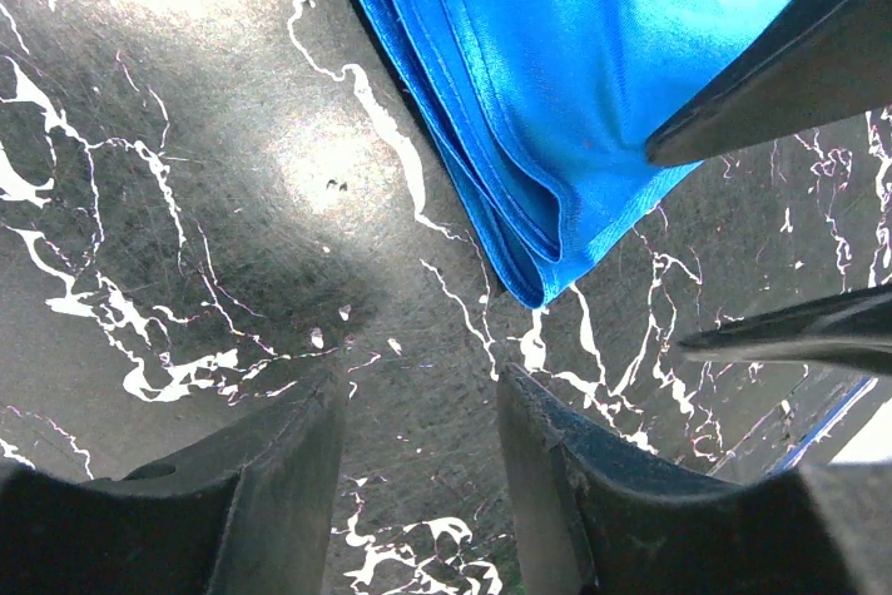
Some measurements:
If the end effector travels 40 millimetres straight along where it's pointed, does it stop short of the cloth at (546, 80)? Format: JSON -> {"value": true}
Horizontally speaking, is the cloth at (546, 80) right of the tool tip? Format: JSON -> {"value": true}
